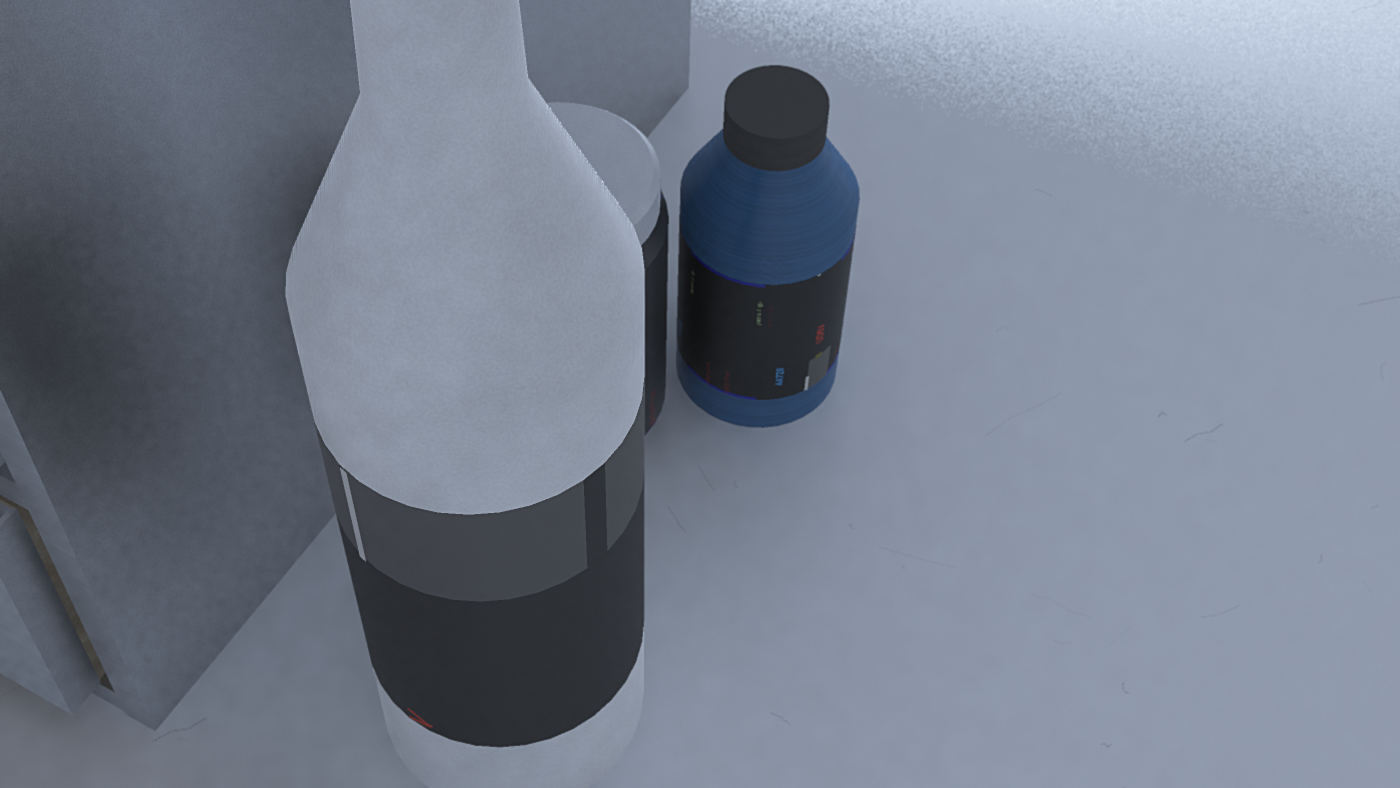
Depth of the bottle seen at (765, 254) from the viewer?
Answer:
53.2 cm
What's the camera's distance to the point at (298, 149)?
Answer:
46.7 cm
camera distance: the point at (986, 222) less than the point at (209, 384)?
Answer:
no
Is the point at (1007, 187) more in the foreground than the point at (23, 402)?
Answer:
no
